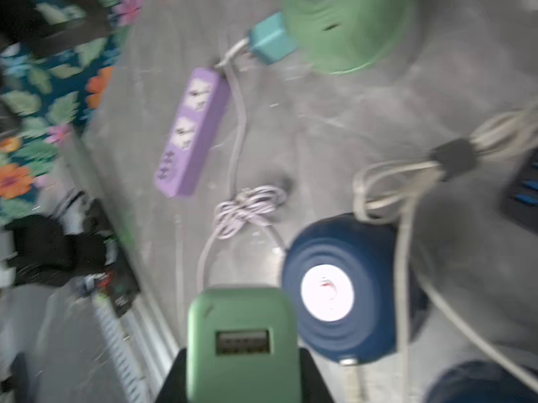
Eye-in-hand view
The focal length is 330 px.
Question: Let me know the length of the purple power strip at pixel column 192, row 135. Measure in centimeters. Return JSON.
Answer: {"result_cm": 16.3}

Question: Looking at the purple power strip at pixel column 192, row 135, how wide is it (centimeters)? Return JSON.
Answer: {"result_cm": 6.1}

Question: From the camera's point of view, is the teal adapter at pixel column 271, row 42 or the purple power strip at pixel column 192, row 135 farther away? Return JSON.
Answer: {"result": "purple power strip"}

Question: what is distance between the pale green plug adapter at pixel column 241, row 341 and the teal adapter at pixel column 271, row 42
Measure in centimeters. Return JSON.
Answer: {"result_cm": 31.8}

